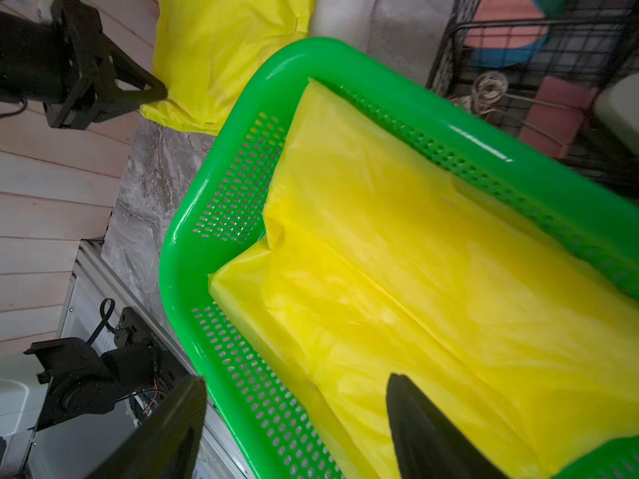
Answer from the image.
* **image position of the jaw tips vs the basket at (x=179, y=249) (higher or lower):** lower
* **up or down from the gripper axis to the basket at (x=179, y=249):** down
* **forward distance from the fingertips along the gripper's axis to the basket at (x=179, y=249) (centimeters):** 16.2
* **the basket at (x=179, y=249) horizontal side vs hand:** left
